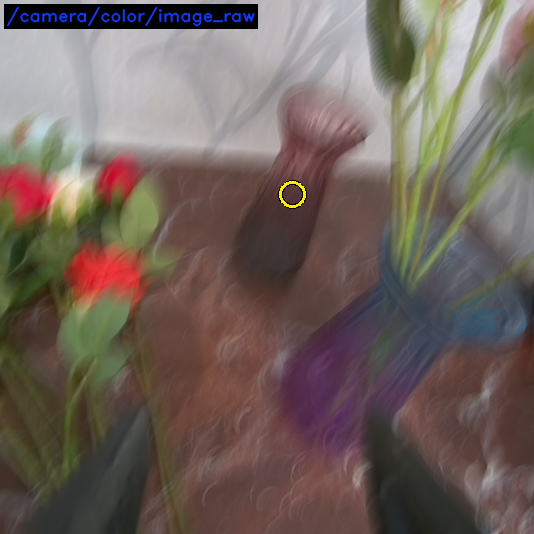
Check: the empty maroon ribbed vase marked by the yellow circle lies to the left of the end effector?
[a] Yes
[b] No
b
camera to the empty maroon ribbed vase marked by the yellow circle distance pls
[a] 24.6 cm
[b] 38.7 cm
b
